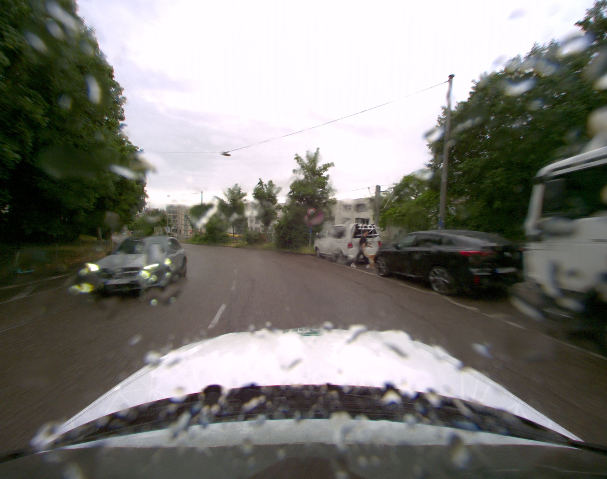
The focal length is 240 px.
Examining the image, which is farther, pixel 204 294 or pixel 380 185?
pixel 380 185

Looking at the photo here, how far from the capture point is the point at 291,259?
15224 mm

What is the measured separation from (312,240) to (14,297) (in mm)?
14375

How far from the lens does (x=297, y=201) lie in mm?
18232

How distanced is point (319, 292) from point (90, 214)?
15.8 metres

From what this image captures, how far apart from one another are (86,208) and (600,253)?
55.1ft

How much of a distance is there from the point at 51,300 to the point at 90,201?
19.6 feet

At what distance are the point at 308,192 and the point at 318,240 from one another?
12.2ft

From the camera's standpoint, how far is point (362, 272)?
375 inches

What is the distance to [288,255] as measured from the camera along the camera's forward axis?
1777 cm

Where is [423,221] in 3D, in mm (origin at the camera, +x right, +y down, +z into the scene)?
(13011, -1944, 26751)

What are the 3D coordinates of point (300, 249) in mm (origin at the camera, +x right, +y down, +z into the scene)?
(-212, 731, 17837)

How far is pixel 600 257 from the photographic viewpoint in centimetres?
286

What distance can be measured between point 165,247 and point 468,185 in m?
22.6

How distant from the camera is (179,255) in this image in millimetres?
9148

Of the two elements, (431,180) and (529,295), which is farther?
(431,180)

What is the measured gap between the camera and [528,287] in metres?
3.66

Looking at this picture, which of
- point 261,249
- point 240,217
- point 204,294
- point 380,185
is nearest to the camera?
point 204,294

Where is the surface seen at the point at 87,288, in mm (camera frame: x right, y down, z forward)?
(-7236, 1611, 8061)

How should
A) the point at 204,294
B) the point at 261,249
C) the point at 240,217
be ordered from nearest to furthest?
the point at 204,294 → the point at 261,249 → the point at 240,217

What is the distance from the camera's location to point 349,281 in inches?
308

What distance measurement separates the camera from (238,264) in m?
13.5

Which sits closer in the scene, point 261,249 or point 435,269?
point 435,269
